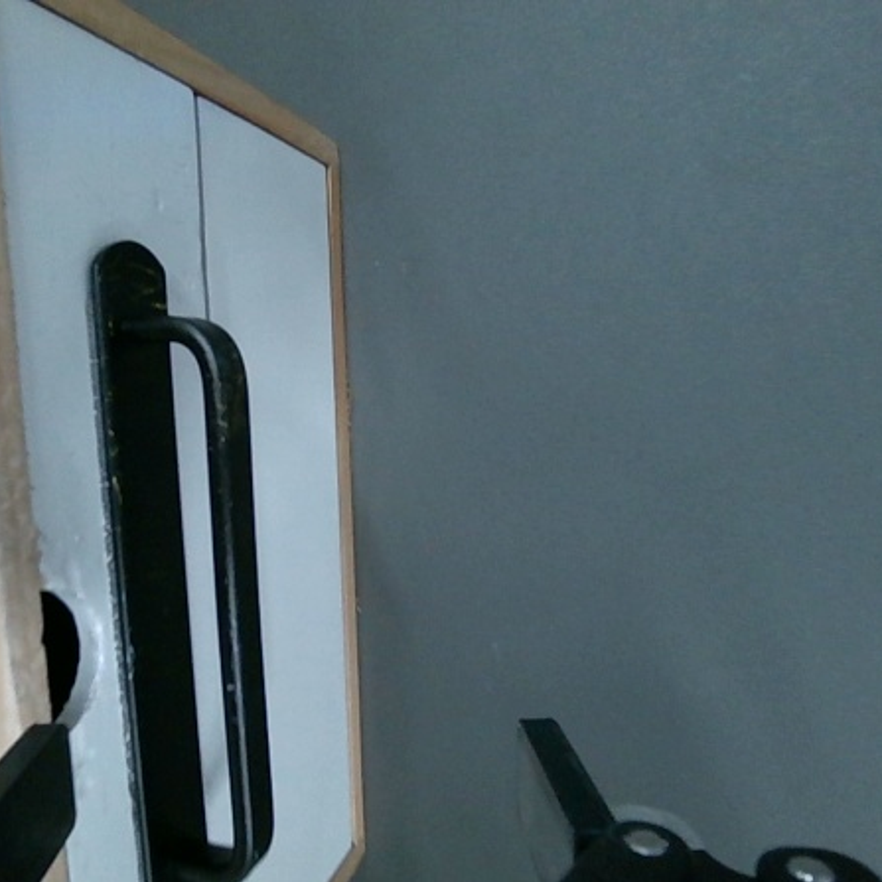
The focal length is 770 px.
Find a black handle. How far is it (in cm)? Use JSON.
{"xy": [135, 326], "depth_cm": 20.7}
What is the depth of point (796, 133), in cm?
28.1
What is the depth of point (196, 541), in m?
0.242
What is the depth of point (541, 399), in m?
0.330
